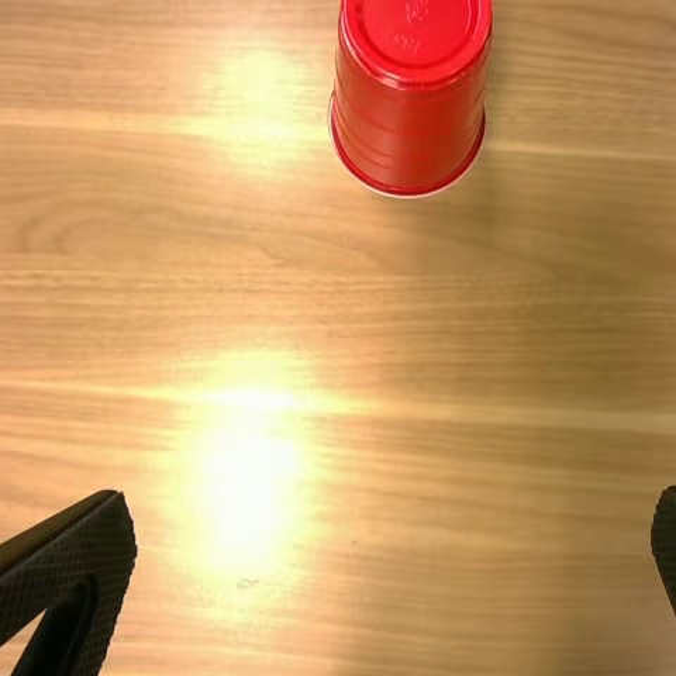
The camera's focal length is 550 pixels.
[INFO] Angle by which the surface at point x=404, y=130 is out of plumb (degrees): 6
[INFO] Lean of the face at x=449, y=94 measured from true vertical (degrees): 9
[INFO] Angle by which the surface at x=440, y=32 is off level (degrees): 3
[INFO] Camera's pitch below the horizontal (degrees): 85
